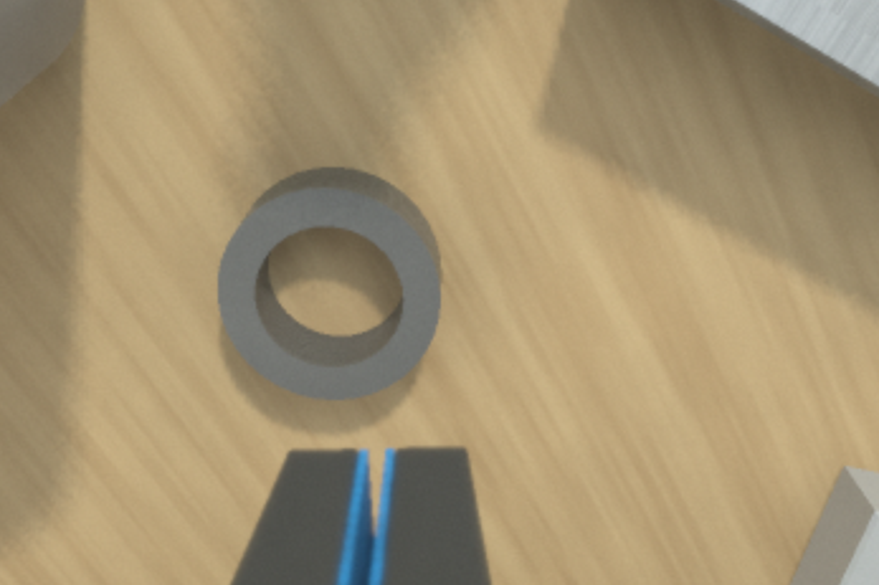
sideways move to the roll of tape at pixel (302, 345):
left: 1.1 in
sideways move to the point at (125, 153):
left: 2.5 in
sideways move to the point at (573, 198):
right: 1.4 in
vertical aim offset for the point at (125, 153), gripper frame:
up: 0.4 in
